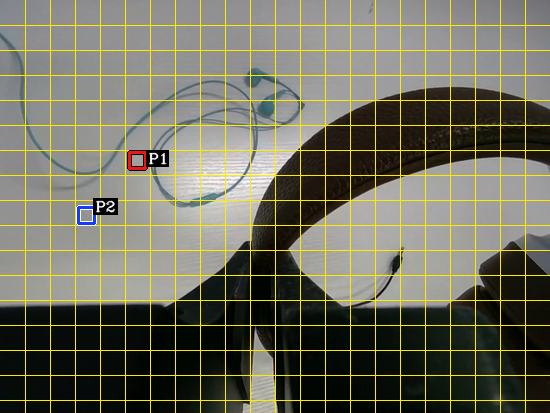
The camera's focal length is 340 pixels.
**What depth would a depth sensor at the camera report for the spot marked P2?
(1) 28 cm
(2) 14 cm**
1

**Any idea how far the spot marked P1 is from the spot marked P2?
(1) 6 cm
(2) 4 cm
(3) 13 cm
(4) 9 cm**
1

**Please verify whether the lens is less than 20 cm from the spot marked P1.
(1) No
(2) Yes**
1

